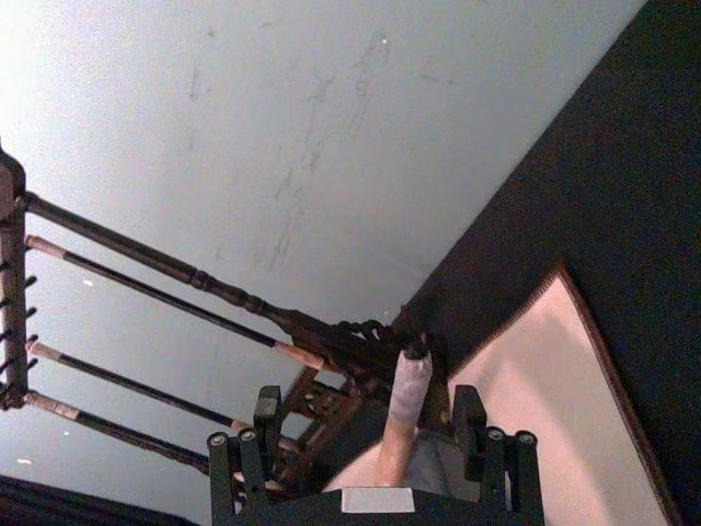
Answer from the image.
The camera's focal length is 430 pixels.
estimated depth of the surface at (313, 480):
494 mm
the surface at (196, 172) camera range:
430 mm
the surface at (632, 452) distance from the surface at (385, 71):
308 mm
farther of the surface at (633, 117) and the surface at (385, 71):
the surface at (385, 71)
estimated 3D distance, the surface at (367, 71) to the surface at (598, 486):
320 mm
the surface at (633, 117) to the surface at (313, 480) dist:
464 mm
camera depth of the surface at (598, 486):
184 mm
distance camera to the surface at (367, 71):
355 mm
